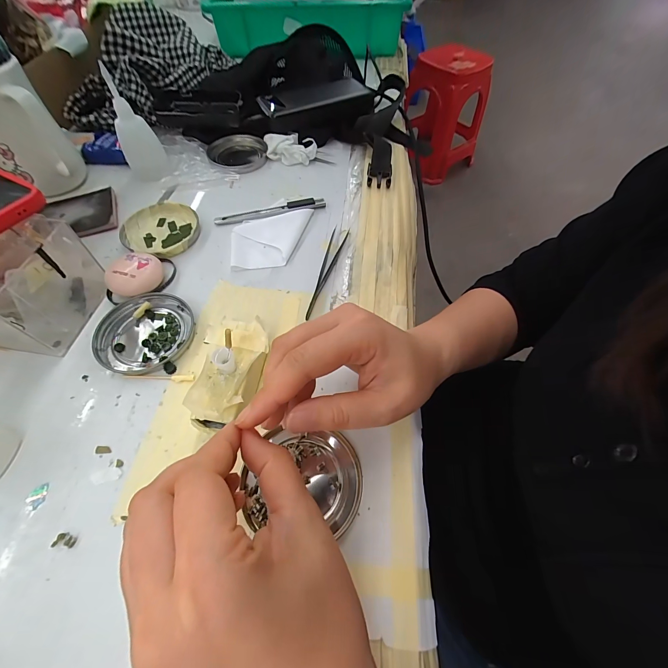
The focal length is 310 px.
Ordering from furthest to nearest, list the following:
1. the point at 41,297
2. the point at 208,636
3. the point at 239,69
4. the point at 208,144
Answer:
the point at 239,69, the point at 208,144, the point at 41,297, the point at 208,636

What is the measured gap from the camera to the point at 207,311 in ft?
0.946

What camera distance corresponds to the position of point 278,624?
10.0 centimetres

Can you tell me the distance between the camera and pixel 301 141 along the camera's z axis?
0.414m

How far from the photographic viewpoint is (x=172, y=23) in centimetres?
48.3

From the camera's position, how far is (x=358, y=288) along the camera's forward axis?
304 millimetres

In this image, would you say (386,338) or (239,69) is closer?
(386,338)

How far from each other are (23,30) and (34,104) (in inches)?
8.72

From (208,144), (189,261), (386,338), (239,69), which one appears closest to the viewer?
(386,338)

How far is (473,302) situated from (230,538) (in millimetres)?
281

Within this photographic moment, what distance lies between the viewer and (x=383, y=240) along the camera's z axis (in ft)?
1.088

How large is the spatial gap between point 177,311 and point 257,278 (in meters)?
0.080

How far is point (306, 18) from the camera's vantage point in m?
0.546

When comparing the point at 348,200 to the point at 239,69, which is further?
the point at 239,69

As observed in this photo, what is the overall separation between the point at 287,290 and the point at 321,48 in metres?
0.428

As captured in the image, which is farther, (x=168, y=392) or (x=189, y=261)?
(x=189, y=261)

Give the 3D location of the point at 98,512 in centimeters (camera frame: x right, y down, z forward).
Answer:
(-15.3, 11.6, 20.3)

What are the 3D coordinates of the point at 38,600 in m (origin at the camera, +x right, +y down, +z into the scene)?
(-0.170, 0.153, 0.179)

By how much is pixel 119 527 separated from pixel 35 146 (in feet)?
1.251

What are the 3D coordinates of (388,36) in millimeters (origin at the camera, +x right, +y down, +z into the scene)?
(97, -532, 558)

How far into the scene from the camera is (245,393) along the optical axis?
0.214m

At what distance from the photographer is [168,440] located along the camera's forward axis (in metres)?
0.228

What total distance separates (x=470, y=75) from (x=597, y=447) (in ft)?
5.980
